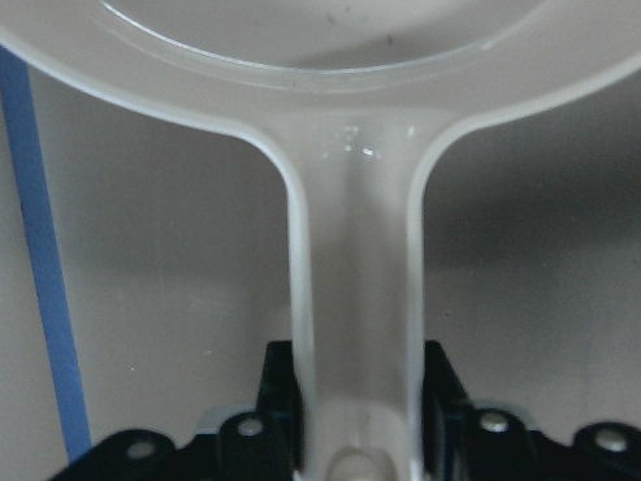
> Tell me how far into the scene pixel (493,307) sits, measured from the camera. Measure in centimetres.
Somewhere near 21.8 centimetres.
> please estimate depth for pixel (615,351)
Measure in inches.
Somewhere near 8.8 inches.
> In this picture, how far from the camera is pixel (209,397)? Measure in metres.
Roughly 0.223 metres from the viewpoint.
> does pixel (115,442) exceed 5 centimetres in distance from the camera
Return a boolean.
true
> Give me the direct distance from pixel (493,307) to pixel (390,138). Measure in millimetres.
95 millimetres or so.
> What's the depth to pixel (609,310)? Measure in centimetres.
Looks like 22.0 centimetres.
